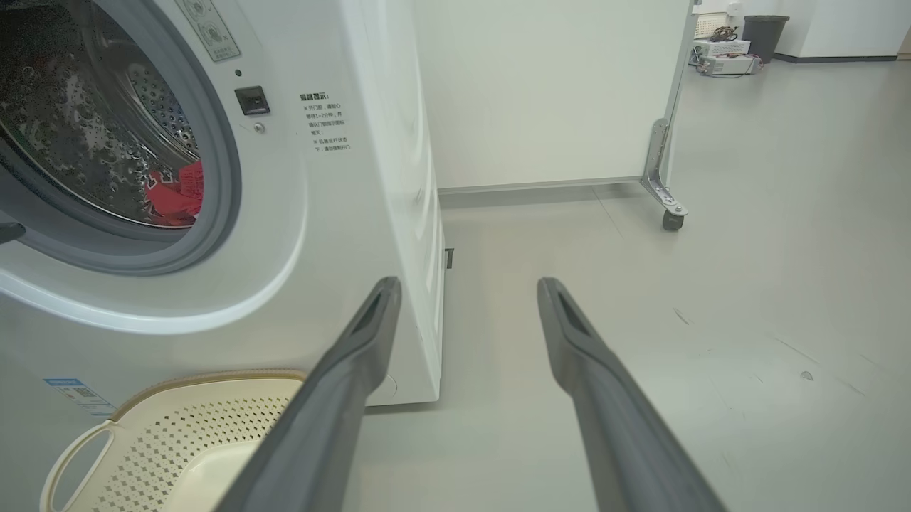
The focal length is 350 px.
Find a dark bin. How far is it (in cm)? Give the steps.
Pixel: (764, 35)
Edge pixels: (742, 36), (779, 40)
Size in pixels = sqrt((779 - 742)^2 + (40 - 36)^2) = 37 px
Physical size ≈ 22.7 cm
Depth = focal length * physical size / size in pixels = 350 * 22.7 / 37 = 214.7 cm
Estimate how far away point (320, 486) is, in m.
0.052
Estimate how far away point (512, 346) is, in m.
0.617
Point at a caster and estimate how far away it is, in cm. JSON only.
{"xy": [669, 216], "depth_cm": 84.0}
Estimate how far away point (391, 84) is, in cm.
33.8
